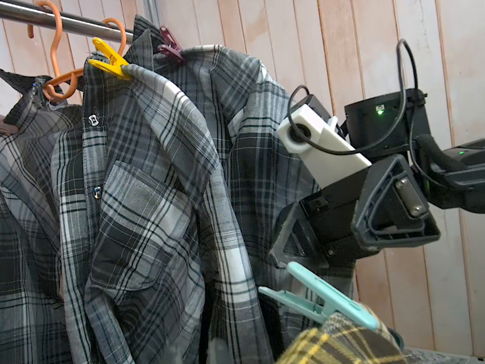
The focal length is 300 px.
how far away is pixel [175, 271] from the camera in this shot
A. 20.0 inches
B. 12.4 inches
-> B
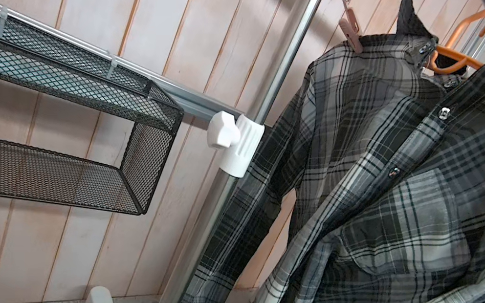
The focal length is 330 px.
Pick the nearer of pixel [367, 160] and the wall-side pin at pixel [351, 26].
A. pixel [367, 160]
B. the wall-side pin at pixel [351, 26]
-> A
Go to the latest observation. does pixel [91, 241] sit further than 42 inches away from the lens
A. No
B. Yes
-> A
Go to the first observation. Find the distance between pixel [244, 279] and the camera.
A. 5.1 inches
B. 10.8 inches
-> B
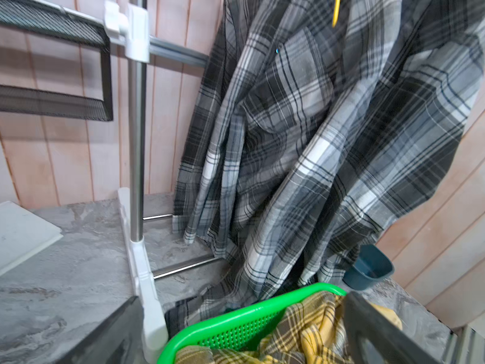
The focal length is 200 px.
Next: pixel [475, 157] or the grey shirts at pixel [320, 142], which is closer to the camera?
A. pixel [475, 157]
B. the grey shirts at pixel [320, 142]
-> B
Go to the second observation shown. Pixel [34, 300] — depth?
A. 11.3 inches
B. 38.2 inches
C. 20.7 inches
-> C
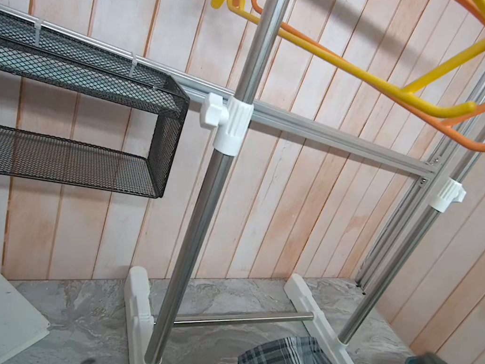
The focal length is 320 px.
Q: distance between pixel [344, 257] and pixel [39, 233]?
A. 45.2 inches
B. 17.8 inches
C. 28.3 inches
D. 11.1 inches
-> C
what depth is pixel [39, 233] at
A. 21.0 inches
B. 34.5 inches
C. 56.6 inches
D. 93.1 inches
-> A
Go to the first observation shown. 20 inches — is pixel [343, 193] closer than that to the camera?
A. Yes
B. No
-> A
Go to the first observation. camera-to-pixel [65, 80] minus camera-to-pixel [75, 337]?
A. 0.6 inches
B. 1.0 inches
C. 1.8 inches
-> C
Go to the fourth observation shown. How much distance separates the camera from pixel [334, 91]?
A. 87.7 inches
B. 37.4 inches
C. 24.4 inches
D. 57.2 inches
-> C
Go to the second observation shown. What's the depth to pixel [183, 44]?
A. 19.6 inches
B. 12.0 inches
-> A
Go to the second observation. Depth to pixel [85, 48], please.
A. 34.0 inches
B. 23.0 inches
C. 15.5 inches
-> C
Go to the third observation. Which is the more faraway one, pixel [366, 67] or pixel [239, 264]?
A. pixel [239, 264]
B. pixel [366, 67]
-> A
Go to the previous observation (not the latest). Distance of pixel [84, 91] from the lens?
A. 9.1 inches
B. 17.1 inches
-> B
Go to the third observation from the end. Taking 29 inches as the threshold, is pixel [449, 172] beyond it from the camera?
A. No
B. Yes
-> A
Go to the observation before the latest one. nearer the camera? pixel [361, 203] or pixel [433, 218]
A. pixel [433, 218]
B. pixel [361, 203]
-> B
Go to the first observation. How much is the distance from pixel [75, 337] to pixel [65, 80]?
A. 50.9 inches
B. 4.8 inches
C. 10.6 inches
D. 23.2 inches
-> C
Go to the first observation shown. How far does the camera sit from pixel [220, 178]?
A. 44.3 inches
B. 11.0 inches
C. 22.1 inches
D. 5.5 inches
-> B
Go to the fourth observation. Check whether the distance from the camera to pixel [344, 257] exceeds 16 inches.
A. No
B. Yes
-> B
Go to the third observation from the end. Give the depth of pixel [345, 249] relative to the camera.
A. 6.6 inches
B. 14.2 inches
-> B
